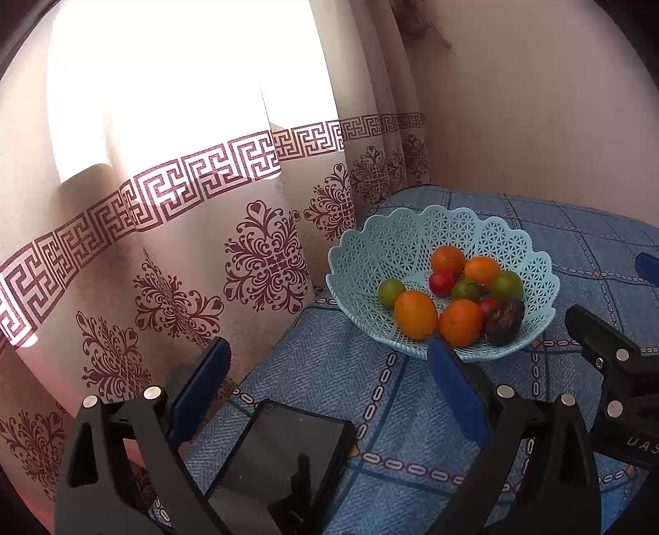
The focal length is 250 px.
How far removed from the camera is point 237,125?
0.208 metres

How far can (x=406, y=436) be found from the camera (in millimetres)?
134

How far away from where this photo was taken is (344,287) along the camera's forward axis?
0.733 ft

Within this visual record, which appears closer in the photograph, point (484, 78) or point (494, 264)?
point (494, 264)

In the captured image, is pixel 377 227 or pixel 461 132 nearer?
pixel 377 227

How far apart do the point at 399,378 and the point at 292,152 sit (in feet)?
1.073

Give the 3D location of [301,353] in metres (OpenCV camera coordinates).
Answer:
(-0.022, 0.074, 0.213)

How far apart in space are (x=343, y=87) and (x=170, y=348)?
0.548m

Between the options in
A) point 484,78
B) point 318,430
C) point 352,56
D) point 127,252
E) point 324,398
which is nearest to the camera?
point 318,430

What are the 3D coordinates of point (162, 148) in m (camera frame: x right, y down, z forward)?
(-0.139, -0.103, 0.163)

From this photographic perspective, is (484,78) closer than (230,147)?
No

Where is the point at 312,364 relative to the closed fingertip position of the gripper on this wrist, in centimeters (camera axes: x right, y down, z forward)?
(-1.2, 4.4, 7.2)

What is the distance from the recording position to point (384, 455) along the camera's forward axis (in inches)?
4.99

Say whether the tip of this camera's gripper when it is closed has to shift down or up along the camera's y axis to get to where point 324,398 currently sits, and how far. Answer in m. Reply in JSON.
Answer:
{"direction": "down", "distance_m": 0.062}

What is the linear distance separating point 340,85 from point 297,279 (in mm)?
411

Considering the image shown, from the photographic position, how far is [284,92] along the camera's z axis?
0.978 feet

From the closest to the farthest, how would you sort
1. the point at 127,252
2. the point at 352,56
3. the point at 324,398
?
the point at 324,398, the point at 127,252, the point at 352,56

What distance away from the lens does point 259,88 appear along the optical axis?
212 millimetres

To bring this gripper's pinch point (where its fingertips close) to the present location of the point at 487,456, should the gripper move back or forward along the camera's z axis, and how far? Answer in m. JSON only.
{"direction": "back", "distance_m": 0.091}

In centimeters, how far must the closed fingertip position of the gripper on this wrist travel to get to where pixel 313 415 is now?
7.6

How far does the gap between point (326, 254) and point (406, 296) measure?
24.4 cm

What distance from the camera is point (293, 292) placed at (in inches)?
11.91

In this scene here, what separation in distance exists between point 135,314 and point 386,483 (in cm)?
28.5

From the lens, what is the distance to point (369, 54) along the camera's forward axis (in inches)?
16.69

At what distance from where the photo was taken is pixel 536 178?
76.7 centimetres

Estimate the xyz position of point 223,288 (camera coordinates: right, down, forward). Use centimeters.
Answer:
(-10.2, 1.9, 23.6)

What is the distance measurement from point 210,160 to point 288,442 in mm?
246
